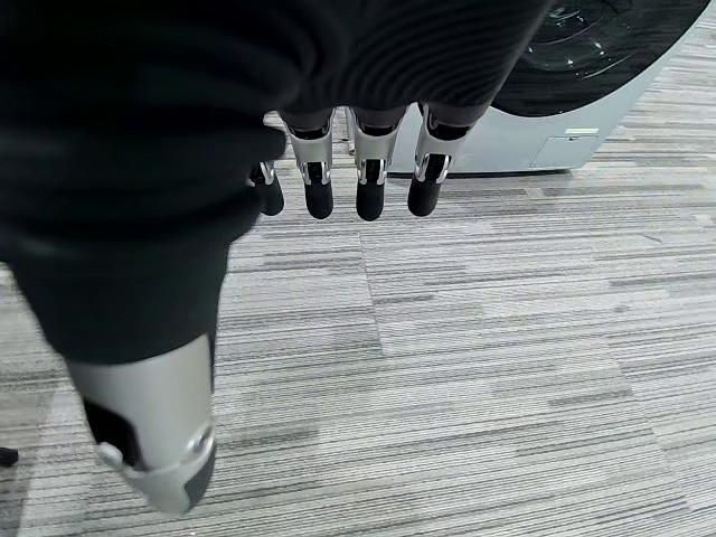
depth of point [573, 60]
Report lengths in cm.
64.5 cm.
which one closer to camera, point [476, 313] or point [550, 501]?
Point [550, 501].
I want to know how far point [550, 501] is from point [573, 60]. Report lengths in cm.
76.4 cm.
